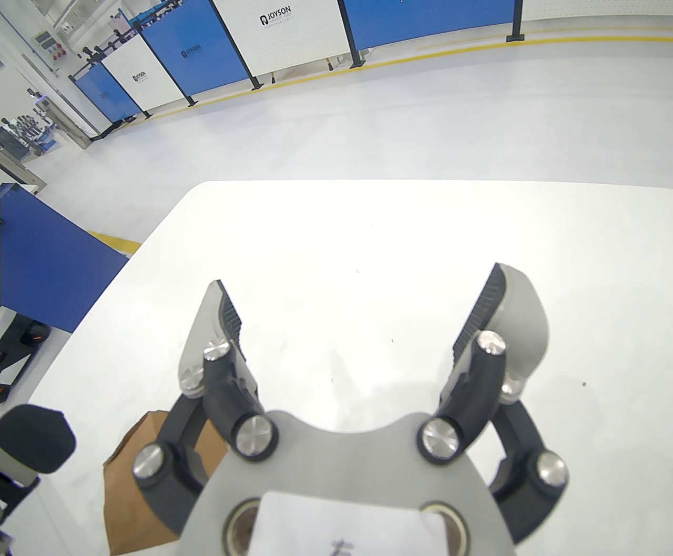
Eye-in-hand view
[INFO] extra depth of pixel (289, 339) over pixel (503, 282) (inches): 9
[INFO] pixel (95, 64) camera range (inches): 143
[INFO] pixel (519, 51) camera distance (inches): 74
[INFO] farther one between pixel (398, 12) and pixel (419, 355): pixel (398, 12)
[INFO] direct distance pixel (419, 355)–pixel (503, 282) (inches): 8
